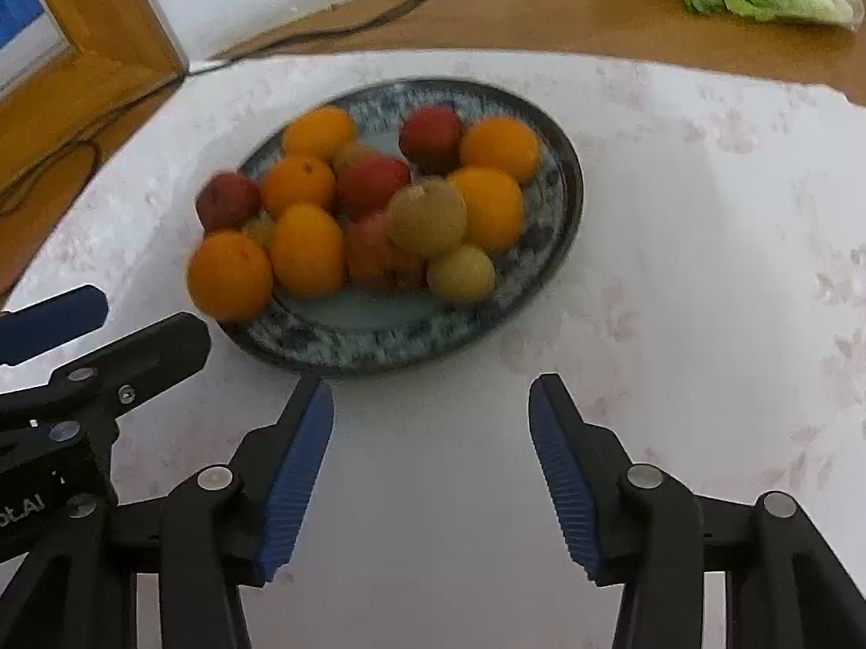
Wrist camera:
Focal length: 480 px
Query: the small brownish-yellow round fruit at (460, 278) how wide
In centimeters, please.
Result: 2.3 cm
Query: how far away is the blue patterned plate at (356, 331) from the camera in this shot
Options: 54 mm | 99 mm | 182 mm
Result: 182 mm
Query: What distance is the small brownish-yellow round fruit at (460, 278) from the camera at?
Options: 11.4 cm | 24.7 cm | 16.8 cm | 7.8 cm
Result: 16.8 cm
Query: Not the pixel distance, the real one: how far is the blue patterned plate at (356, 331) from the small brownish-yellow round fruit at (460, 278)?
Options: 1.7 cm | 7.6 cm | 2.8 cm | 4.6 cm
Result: 4.6 cm
